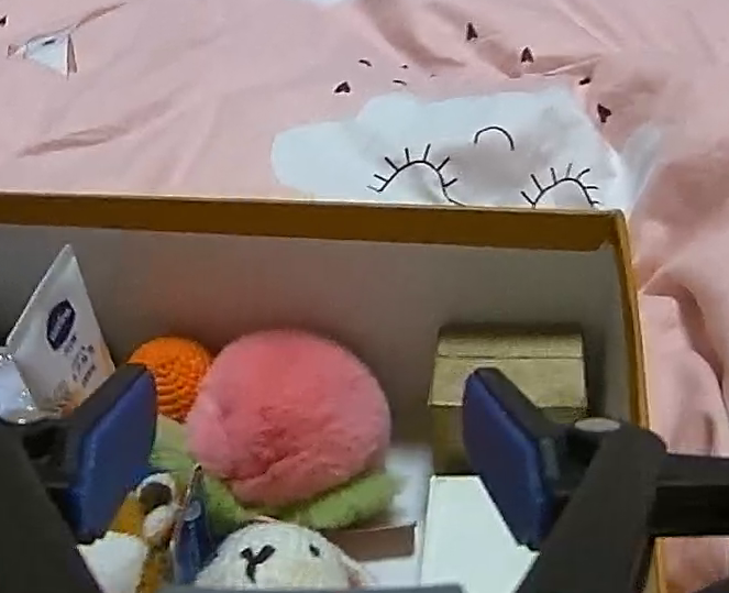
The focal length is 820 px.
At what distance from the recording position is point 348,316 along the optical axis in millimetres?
341

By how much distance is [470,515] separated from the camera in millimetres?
298

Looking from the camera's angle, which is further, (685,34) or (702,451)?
(685,34)

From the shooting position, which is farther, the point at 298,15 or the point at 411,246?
the point at 298,15

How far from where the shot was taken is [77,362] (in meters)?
0.30

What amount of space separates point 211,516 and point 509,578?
11.2 centimetres

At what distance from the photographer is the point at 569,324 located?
0.33 m

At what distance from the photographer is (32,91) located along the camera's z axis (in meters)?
0.59

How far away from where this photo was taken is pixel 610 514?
0.270 ft

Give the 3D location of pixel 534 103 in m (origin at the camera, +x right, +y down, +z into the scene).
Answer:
(0.108, -0.118, 0.499)

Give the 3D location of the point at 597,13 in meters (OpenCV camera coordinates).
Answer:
(0.209, -0.243, 0.675)

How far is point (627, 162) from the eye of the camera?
0.47m

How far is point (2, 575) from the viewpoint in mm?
63

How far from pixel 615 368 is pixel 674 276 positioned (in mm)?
115

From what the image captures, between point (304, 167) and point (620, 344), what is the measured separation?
258 mm

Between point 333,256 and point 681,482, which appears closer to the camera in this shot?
point 681,482

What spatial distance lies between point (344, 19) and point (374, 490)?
519 millimetres
